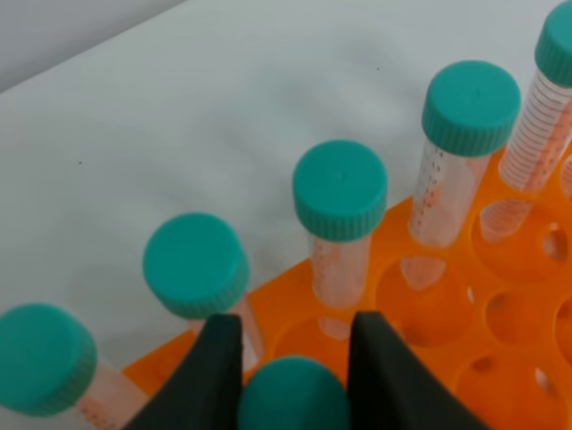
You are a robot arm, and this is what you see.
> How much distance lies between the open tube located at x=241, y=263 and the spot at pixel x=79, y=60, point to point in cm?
not found
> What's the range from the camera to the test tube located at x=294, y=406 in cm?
10.7
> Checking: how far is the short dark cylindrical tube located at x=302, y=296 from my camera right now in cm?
not in view
